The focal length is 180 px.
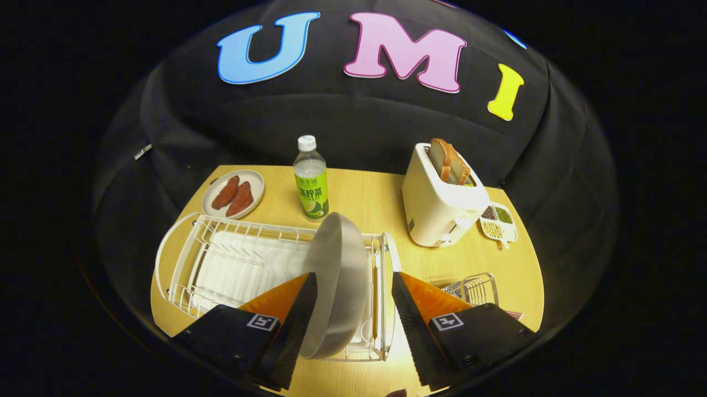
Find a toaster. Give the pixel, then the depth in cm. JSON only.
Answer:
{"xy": [442, 200], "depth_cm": 26.0}

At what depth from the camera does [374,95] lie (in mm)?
387

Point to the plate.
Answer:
(337, 286)

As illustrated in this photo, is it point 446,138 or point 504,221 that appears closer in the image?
point 504,221

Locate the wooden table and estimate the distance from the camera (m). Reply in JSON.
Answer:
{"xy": [376, 192], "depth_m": 0.451}

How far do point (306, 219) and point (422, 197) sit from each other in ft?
0.775

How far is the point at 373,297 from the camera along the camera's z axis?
0.852 ft

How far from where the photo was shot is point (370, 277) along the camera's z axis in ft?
0.933

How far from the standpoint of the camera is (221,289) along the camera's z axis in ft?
0.757

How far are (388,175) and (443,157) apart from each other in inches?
9.39

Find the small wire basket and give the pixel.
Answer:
[472,290]

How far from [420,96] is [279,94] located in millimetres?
380

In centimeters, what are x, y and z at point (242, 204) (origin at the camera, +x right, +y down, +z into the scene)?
(-27.0, -0.2, 36.2)

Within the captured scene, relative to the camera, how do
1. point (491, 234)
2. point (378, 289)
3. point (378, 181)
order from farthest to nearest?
point (378, 181), point (491, 234), point (378, 289)

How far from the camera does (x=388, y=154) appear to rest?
0.540 meters

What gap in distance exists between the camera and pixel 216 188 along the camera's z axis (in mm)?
396

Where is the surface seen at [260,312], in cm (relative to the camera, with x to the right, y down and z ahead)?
(-5.6, 7.0, 7.5)

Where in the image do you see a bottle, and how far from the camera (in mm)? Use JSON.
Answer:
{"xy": [311, 178], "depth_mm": 281}

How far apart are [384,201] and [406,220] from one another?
0.255 ft

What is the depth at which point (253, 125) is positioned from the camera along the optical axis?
426mm

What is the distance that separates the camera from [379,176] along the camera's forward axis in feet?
1.630

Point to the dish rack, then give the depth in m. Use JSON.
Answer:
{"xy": [220, 264], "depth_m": 0.266}

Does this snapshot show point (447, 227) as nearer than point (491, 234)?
Yes
